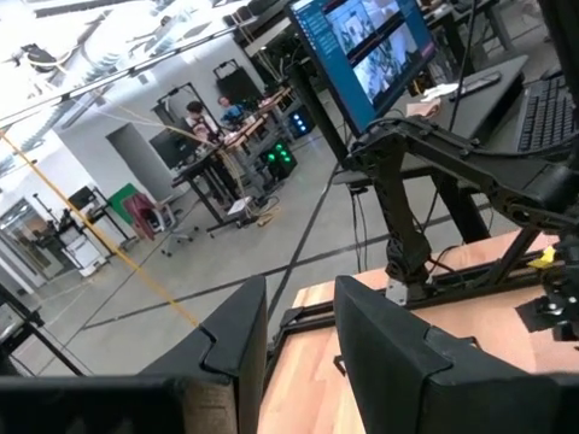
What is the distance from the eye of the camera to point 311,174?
16.555 feet

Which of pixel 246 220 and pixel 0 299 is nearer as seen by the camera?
pixel 0 299

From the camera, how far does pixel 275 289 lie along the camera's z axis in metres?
3.097

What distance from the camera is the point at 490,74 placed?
1360 millimetres

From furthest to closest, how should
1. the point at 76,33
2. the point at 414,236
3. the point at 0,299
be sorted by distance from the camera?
the point at 76,33 > the point at 0,299 > the point at 414,236

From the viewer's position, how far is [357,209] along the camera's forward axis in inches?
139.63

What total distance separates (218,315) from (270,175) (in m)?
5.497

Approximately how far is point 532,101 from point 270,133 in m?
4.825

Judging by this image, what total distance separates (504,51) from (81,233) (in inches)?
228.83

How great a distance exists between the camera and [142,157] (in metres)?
5.479

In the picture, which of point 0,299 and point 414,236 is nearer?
point 414,236

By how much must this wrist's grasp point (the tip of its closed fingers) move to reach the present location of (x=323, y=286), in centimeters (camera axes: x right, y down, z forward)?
(9.3, 17.7, 100.8)

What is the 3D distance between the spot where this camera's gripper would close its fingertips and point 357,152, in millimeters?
553

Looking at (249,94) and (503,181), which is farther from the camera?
(249,94)

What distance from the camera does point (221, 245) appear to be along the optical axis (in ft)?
15.383

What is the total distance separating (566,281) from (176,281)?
14.461 feet

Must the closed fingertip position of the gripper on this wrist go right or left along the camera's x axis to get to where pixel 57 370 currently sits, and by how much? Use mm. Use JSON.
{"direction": "left", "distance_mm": 2151}

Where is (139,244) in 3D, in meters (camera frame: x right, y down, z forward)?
(-2.278, 0.411, 5.747)

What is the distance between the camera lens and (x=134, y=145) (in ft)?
17.860

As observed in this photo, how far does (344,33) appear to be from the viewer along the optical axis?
1.132 meters

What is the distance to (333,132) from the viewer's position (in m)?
1.339

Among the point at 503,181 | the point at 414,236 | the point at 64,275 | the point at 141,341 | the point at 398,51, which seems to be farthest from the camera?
the point at 64,275

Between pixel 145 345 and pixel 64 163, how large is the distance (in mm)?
3235

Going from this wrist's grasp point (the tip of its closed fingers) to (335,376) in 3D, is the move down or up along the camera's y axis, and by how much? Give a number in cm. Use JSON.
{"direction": "down", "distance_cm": 31.3}

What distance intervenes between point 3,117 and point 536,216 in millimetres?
5287

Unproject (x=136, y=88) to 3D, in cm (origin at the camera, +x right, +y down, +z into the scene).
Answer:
(-218.6, -183.7, 543.1)

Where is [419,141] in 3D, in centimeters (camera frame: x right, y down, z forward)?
(17.9, -10.5, 55.8)
